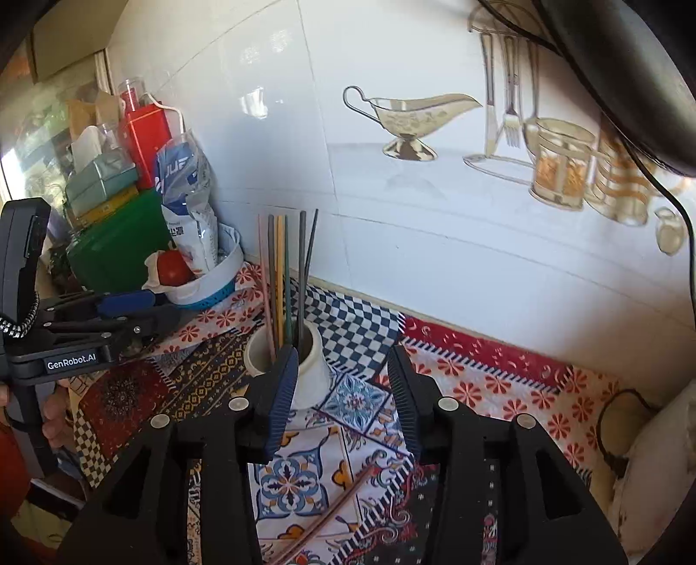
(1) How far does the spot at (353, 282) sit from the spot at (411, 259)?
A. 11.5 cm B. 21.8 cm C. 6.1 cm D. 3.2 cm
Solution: A
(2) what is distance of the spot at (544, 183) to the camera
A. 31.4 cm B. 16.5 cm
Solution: B
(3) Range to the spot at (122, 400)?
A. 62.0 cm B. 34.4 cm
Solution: B
